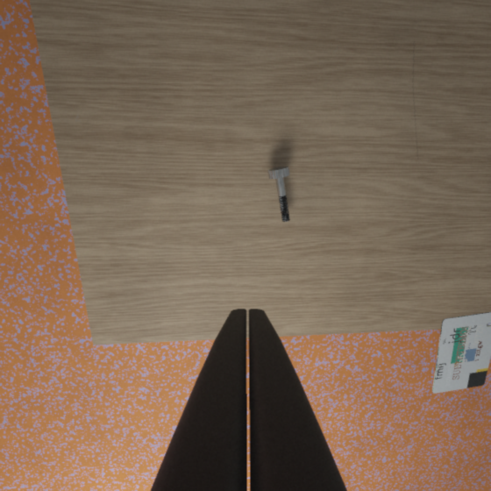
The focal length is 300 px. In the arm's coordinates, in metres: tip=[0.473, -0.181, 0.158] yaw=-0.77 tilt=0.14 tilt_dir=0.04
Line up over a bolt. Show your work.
Bolt: pixel (281, 188)
Spot straight below the gripper: (232, 232)
Gap right in the image: about 0.033 m
Gap up in the image: about 0.033 m
Image right, in the arm's axes = (cos(yaw), sin(yaw)) = (cos(-0.77), sin(-0.77)) = (0.718, -0.696)
Image up, in the arm's axes = (-sin(yaw), cos(yaw)) = (0.696, 0.718)
Move = gap right * image right + gap up * image up = 0.033 * (0.718, -0.696) + 0.033 * (0.696, 0.718) = (0.047, 0.001) m
New position = tip + move = (0.473, -0.181) + (0.047, 0.001) = (0.520, -0.180) m
Distance to move = sqrt(0.047^2 + 0.001^2) = 0.047 m
Lined up to begin with (within 0.02 m)? 0.047 >= 0.02, so no
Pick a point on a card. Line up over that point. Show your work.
Card: pixel (463, 352)
Spot straight below the gripper: (232, 232)
Gap right in the image: about 0.214 m
Gap up in the image: about -0.125 m
Image right, in the arm's axes = (cos(yaw), sin(yaw)) = (cos(-0.77), sin(-0.77)) = (0.718, -0.696)
Image up, in the arm's axes = (-sin(yaw), cos(yaw)) = (0.696, 0.718)
Move = gap right * image right + gap up * image up = 0.214 * (0.718, -0.696) + (-0.125) * (0.696, 0.718) = (0.067, -0.239) m
New position = tip + move = (0.473, -0.181) + (0.067, -0.239) = (0.540, -0.420) m
Distance to move = sqrt(0.067^2 + (-0.239)^2) = 0.248 m
Lined up to begin with (within 0.02 m)? 0.248 >= 0.02, so no
